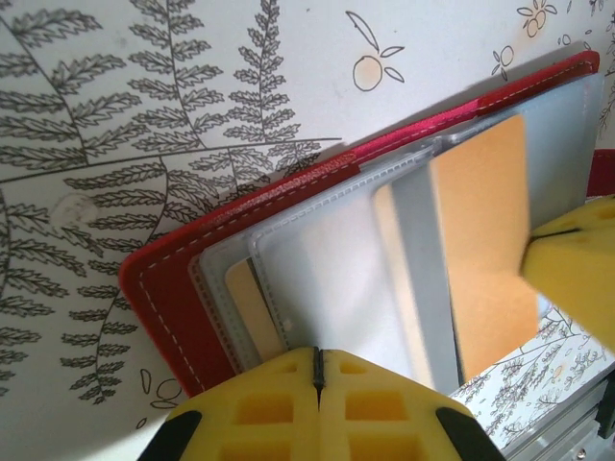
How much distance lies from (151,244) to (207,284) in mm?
13

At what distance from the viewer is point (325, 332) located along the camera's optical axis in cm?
9.5

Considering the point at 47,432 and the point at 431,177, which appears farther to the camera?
the point at 431,177

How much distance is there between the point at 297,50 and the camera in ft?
0.251

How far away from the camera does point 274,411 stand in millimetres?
71

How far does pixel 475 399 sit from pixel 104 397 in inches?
6.35

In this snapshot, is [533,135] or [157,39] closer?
[157,39]

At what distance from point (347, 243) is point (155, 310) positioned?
4.5 centimetres

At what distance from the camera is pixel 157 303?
7.3cm

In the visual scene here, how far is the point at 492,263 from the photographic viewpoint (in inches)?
4.71

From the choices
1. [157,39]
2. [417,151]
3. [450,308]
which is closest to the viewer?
[157,39]

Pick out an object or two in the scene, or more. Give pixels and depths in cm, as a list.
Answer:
- orange credit card [485,240]: 11.5 cm

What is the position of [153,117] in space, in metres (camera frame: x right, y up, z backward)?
(-0.028, 0.020, -0.067)

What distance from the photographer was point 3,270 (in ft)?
0.206

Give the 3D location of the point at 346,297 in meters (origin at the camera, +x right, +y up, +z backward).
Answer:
(0.009, -0.017, -0.095)

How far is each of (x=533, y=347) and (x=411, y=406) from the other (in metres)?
0.164

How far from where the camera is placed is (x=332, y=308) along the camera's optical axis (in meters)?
0.093

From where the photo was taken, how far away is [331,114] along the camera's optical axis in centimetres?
8.6
